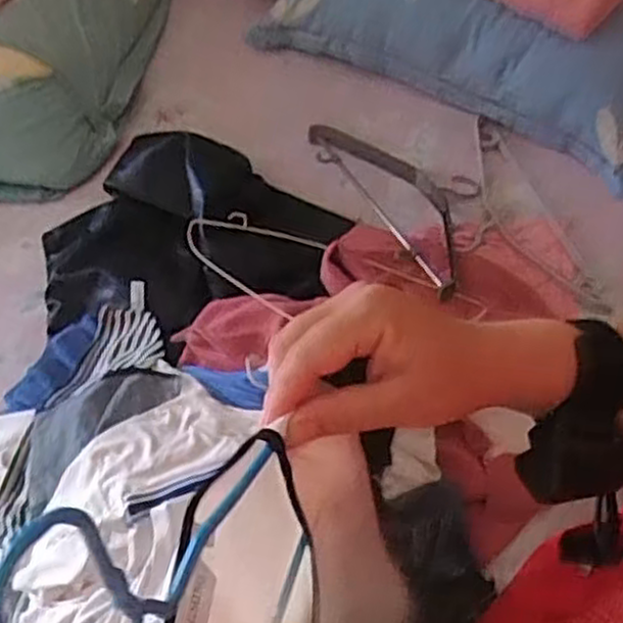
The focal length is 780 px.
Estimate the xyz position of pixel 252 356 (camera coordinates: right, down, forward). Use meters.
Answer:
(-0.072, 0.059, 0.971)

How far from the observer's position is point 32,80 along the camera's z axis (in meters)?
1.283

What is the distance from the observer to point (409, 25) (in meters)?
1.303

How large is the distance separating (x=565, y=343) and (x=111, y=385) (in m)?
0.728

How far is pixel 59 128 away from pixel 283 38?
40.9 cm

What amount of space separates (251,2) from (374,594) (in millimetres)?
1162

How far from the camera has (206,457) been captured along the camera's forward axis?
89.1 centimetres

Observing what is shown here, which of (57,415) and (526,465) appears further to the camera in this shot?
(57,415)

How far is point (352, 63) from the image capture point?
1.368 metres

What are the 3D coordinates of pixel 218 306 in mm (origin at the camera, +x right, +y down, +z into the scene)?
(-125, -4, 1066)

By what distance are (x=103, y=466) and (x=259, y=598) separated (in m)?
0.526

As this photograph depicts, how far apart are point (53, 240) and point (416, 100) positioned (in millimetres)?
634

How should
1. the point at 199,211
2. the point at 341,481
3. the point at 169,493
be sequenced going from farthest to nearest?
the point at 199,211
the point at 169,493
the point at 341,481

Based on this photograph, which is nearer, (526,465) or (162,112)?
(526,465)

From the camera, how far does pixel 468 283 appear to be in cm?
107.3

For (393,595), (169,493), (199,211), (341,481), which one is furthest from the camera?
(199,211)

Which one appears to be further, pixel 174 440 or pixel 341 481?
pixel 174 440

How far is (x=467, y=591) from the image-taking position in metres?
0.867

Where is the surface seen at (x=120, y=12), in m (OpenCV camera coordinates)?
(-0.344, -0.538, 1.488)

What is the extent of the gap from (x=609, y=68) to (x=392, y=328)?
103.9 centimetres

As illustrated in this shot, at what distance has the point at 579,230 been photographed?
1.244 metres

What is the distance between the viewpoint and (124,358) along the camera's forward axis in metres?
1.056

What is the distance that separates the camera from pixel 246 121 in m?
1.410
